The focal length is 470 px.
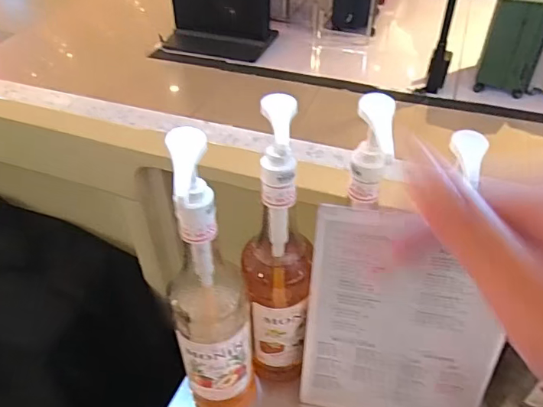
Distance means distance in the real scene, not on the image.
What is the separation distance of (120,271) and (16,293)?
8.04 inches

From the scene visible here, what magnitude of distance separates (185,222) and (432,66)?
256.7 cm

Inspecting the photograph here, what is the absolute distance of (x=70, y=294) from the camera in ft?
2.957

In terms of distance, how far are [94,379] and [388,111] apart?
79.4 cm

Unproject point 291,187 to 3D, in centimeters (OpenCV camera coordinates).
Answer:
(1.8, -1.5, 43.9)

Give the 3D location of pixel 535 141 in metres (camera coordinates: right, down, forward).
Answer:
(1.330, -0.314, 2.388)

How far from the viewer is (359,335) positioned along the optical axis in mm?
533

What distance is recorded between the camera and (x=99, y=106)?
112.8 centimetres

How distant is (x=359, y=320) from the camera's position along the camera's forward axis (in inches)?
20.62

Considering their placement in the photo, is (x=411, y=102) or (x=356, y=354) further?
(x=411, y=102)

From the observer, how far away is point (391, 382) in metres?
0.560

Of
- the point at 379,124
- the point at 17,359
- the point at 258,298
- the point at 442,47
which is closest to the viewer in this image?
the point at 379,124

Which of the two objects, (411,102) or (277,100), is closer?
(277,100)

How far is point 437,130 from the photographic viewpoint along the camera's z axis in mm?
2681

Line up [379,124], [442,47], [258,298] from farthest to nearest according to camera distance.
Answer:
[442,47]
[258,298]
[379,124]

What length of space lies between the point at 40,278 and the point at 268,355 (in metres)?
0.557

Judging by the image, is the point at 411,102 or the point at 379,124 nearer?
the point at 379,124

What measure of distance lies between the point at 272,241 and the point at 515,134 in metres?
2.344

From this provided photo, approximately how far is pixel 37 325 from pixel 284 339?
0.569 meters

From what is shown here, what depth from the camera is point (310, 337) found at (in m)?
0.550

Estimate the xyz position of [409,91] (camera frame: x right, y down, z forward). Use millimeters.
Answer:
(793, -644, 2725)

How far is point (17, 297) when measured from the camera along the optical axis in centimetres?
91.8

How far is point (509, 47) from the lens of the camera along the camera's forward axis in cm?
251.1
